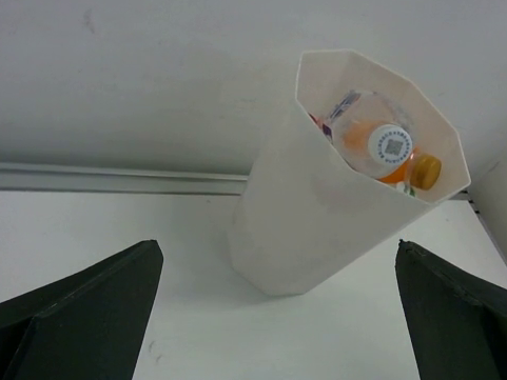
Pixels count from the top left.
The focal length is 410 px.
* **measured distance the bottle seen at (369,130) to the white cap seen at (390,143):** 2.7cm
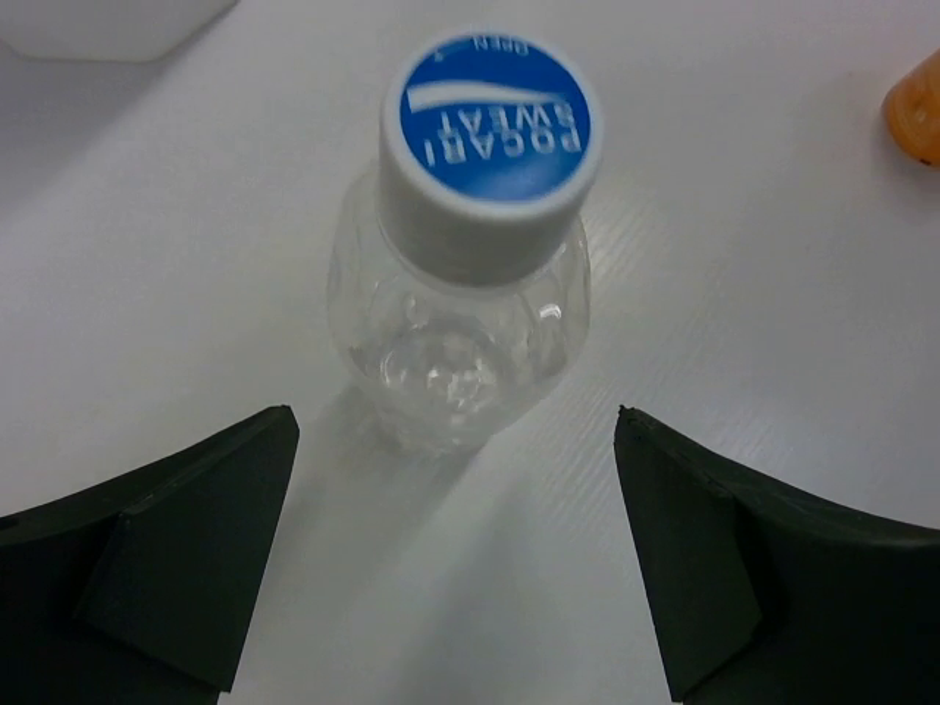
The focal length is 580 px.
* **measured distance the orange bottle seen at (912,103) to the white cap seen at (491,118):** 35.9cm
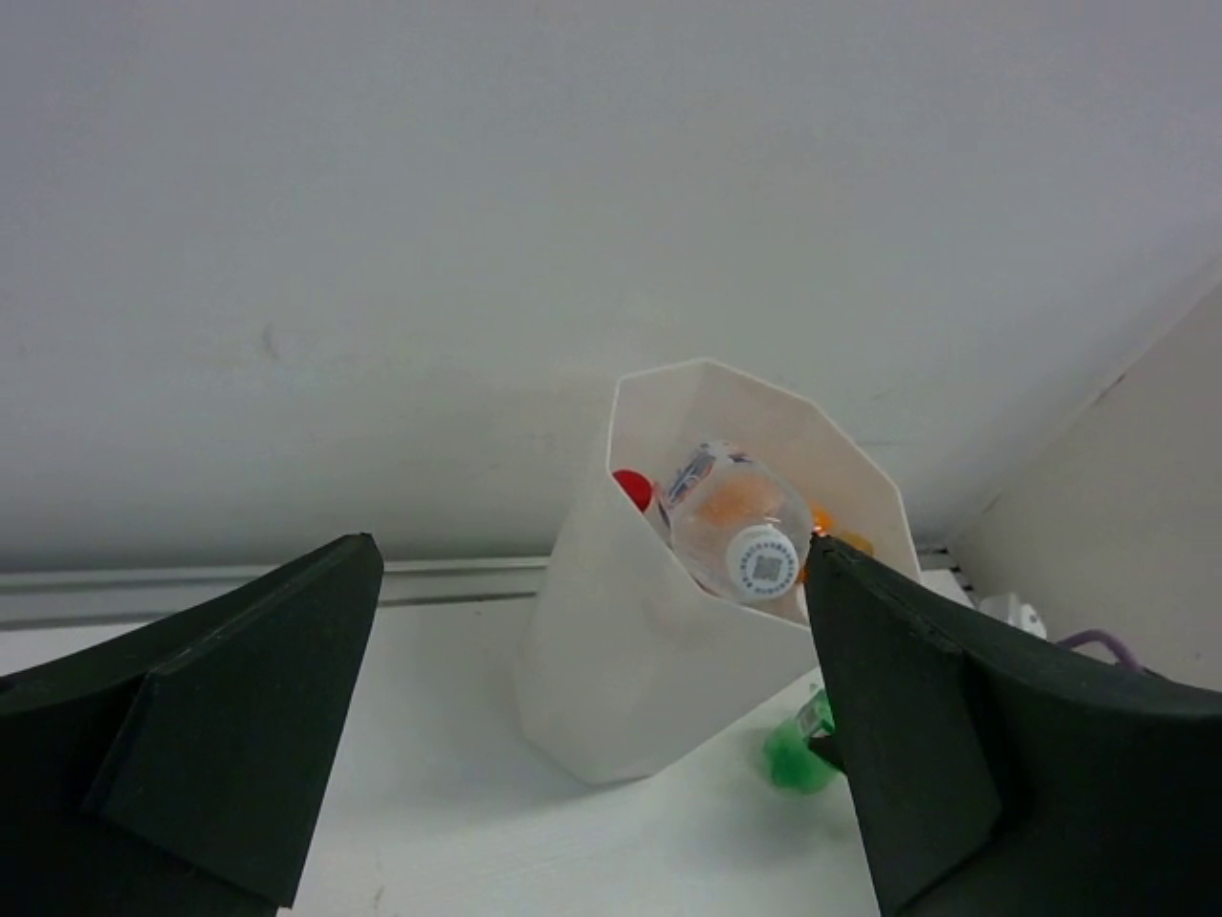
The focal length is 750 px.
* **measured distance the white cap seen at (760,558) to the bottle seen at (739,524):** 2.7cm
